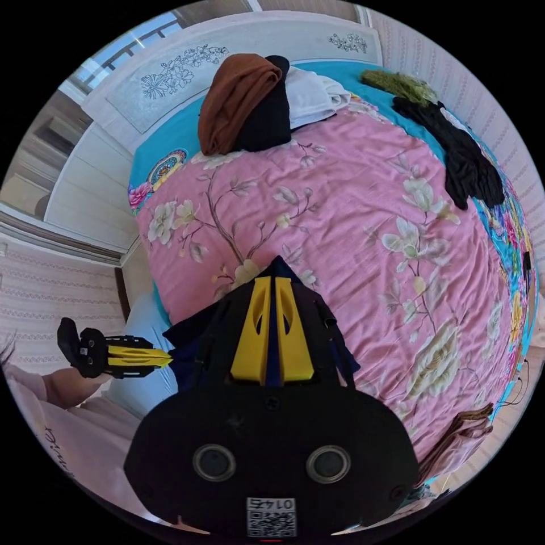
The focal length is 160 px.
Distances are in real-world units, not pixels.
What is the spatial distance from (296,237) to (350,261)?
9.4cm

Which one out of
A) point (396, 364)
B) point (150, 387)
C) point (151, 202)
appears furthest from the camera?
point (151, 202)

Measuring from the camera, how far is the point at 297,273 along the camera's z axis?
0.239m

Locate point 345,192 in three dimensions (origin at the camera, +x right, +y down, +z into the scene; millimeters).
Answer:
(128, -149, 236)

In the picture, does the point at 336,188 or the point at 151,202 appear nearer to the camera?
the point at 336,188

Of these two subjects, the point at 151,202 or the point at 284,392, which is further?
the point at 151,202

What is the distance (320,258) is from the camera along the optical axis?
237 mm

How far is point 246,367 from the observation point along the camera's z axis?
0.061 meters

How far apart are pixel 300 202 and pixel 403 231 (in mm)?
193

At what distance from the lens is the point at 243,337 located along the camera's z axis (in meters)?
0.073

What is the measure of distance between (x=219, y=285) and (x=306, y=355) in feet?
0.732

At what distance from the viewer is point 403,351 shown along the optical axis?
19.9 centimetres

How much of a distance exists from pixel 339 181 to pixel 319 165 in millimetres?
53

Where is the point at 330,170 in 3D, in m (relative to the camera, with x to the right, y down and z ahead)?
(0.109, -0.203, 0.246)

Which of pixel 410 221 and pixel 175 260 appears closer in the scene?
pixel 410 221

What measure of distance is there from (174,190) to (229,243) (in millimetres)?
232

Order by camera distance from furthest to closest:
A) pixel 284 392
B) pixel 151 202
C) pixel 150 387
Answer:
pixel 151 202
pixel 150 387
pixel 284 392

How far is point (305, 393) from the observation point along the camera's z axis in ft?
0.152

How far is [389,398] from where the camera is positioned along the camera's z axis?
183 mm

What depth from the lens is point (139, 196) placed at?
363mm

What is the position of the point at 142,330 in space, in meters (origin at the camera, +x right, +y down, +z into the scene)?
(-0.312, 0.124, 0.296)

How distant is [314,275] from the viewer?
0.775 ft

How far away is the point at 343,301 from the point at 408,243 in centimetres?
16.0
